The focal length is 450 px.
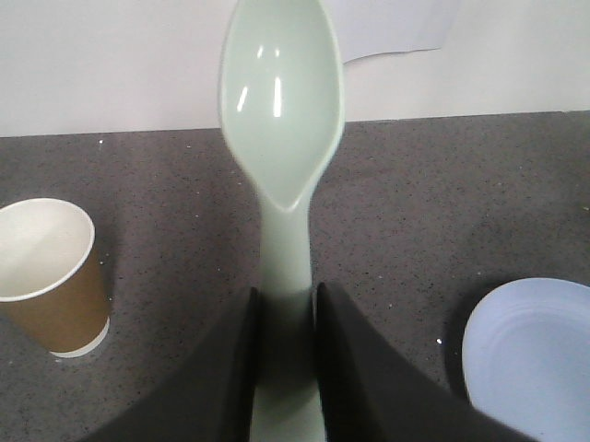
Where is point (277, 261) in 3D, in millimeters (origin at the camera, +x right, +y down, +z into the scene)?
(-2, 15, 113)

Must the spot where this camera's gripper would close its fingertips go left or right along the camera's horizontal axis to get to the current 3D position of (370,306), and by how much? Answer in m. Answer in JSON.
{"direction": "right", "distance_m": 0.085}

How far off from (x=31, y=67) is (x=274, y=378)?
1.816ft

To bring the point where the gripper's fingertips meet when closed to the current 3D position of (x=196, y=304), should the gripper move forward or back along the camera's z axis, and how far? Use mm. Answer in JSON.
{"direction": "forward", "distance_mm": 323}

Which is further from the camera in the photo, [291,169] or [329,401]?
[291,169]

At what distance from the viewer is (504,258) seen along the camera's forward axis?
0.51 metres

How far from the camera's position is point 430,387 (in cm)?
7.3

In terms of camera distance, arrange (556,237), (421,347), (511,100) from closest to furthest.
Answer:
(421,347) < (556,237) < (511,100)

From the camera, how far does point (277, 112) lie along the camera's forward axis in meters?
0.13

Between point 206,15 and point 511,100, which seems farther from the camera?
point 511,100

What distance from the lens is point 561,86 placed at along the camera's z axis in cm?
66.7

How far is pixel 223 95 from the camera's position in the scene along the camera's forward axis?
12.7 centimetres

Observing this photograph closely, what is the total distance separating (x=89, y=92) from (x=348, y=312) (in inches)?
22.07

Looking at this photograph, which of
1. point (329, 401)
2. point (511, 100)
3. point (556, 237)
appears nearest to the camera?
point (329, 401)

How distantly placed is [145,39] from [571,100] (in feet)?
2.01

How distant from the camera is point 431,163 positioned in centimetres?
60.0

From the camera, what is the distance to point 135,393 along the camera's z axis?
39.3cm

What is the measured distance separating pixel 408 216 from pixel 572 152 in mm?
290

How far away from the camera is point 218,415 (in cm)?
6.4

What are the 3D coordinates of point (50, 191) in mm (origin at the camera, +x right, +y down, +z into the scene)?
(-271, -11, 530)

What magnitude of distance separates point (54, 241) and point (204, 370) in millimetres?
332

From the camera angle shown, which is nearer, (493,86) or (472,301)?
(472,301)

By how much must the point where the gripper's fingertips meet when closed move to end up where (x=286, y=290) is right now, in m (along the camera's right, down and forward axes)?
(0.000, -0.008, -0.009)

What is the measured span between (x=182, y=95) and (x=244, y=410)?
0.56 meters

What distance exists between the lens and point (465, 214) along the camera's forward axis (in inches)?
21.52

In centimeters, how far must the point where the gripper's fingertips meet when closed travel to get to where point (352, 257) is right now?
38.1

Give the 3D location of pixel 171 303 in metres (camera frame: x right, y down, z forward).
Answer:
(-0.110, 0.100, 0.445)
